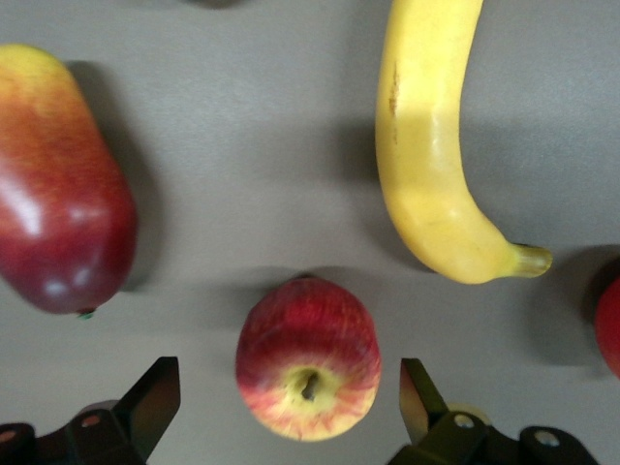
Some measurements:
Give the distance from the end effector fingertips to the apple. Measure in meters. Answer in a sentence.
I estimate 0.015 meters.
